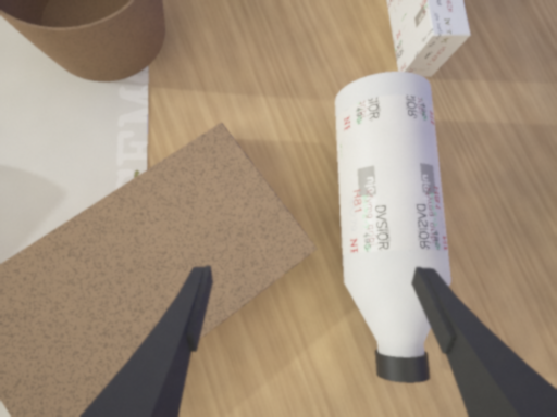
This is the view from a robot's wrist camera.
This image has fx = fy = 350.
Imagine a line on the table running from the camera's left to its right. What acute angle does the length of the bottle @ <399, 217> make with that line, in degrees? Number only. 89
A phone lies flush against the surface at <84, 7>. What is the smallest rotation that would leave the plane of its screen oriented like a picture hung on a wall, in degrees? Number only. 90
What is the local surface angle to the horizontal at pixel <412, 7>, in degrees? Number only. 90
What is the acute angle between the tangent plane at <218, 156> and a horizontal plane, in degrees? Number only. 0
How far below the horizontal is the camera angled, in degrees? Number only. 78
